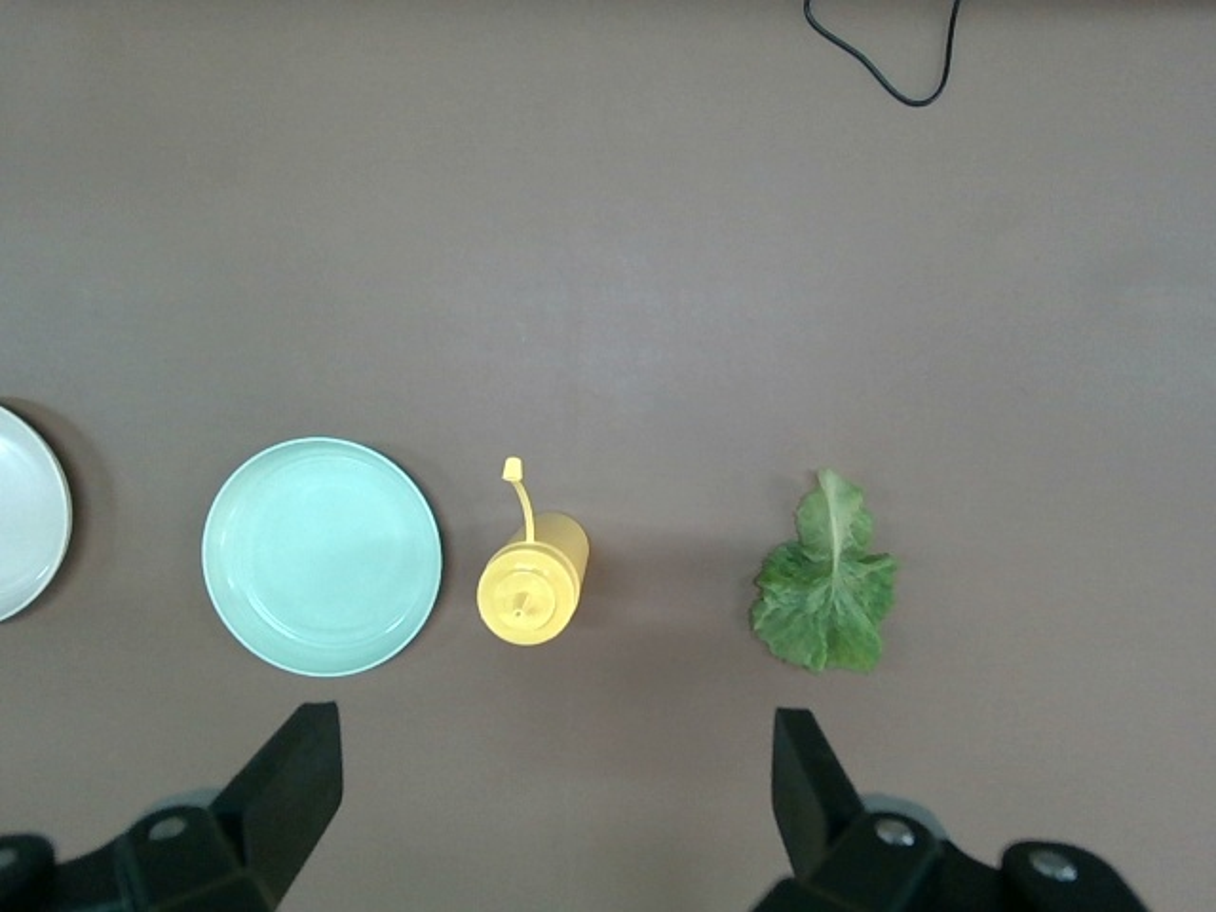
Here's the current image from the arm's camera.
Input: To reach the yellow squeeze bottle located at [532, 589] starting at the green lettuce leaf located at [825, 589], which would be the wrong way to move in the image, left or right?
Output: Right.
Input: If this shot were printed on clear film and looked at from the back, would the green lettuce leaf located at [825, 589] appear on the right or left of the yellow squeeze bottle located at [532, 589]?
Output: Left.
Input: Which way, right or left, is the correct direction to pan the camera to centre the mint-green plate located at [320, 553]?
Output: Left.
